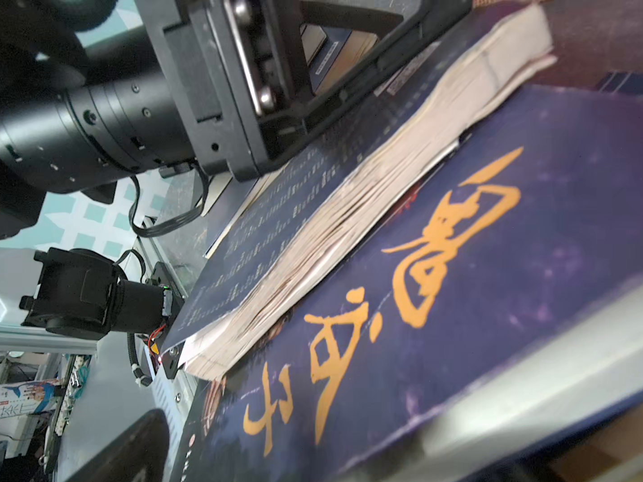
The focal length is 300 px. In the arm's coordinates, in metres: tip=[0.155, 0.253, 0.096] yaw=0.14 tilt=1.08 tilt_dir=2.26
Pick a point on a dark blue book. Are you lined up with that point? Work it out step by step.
Dark blue book: at (589, 184)
Spot straight below the gripper: (319, 433)
Gap right in the image ≈ 0.077 m
Gap up in the image ≈ 0.047 m
Image right, in the arm's axes = (cos(yaw), sin(yaw)) = (cos(0.14), sin(0.14)) = (0.990, 0.140)
Image up, in the arm's axes = (-sin(yaw), cos(yaw)) = (-0.140, 0.990)
Move = gap right * image right + gap up * image up = 0.077 * (0.990, 0.140) + 0.047 * (-0.140, 0.990) = (0.070, 0.057) m
Target = tip + move = (0.155, 0.253) + (0.070, 0.057) = (0.225, 0.310) m
Length of the move = sqrt(0.070^2 + 0.057^2) = 0.090 m
Lined up (within 0.02 m)? 0.090 >= 0.02, so no
